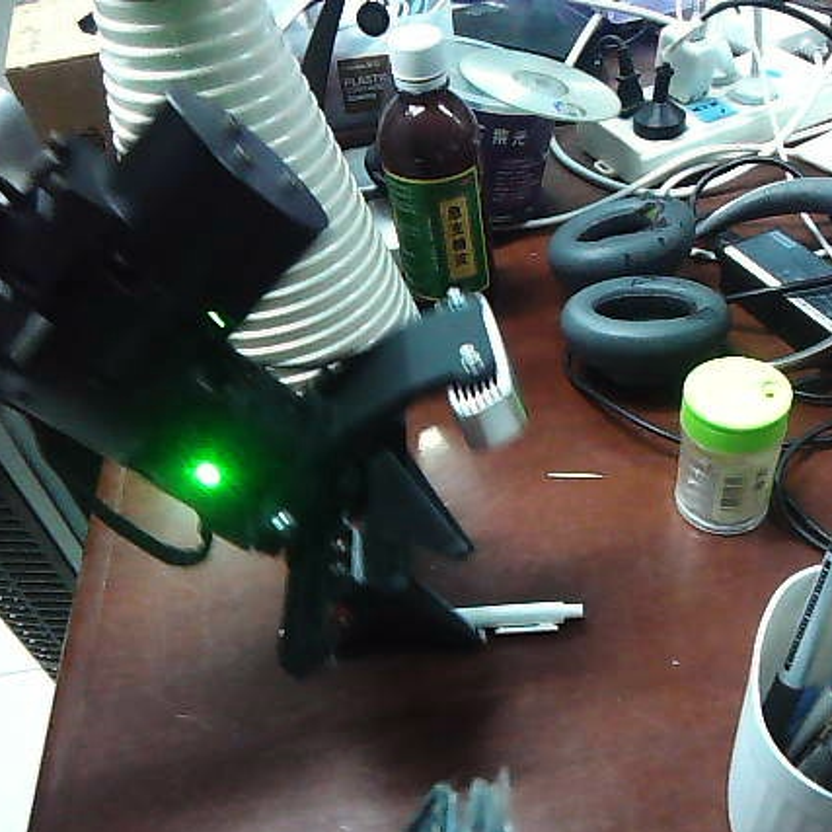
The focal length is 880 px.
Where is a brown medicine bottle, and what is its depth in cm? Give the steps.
Location: (427, 131)
Edge pixels: (382, 165), (475, 156)
Size in the image = √((475 - 382)² + (165 - 156)²) = 93 px
True size ≈ 5.5 cm
Distance from the camera = focal length × true size / size in the image = 880 × 5.5 / 93 = 52.0 cm
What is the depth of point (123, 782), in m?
0.39
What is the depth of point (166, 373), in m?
0.29
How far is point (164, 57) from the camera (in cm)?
40.3
